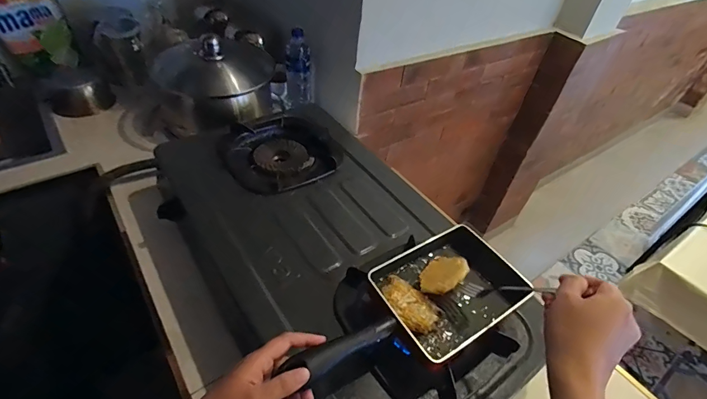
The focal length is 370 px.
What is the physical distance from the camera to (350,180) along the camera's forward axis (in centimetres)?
69.1

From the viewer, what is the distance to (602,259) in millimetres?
2026

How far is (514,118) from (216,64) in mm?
1205

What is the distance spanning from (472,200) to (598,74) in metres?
0.729

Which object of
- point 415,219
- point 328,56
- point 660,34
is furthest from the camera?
point 660,34

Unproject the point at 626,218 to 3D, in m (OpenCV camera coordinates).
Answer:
(1.707, 0.121, 2.331)

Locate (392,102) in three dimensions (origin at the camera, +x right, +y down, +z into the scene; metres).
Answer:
(0.109, -0.271, 1.042)

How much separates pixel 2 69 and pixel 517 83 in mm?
1587

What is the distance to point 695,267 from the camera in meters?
1.078

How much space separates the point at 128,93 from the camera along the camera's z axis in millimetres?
1053

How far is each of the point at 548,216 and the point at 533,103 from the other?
1054 mm

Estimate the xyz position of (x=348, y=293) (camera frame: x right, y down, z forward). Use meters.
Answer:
(-0.008, 0.133, 0.527)

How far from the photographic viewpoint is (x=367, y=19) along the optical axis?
85.4 cm

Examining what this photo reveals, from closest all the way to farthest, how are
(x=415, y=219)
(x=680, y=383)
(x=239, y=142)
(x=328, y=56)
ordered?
(x=415, y=219)
(x=239, y=142)
(x=328, y=56)
(x=680, y=383)

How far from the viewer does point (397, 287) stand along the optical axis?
491 millimetres

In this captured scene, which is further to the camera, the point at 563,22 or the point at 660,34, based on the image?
the point at 660,34

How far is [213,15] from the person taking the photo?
3.780 ft

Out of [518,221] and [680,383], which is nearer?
[680,383]

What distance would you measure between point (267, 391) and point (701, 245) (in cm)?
135.3

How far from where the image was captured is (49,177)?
0.854 m

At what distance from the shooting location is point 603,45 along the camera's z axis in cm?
139.0

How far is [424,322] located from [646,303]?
992 mm

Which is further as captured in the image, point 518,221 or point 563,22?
point 518,221
